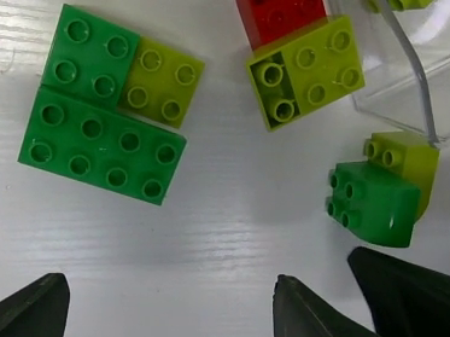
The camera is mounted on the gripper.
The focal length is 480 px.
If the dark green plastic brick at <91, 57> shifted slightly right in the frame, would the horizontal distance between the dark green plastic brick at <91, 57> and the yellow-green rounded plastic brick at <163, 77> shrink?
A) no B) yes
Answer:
B)
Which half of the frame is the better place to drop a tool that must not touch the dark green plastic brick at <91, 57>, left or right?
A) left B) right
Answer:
B)
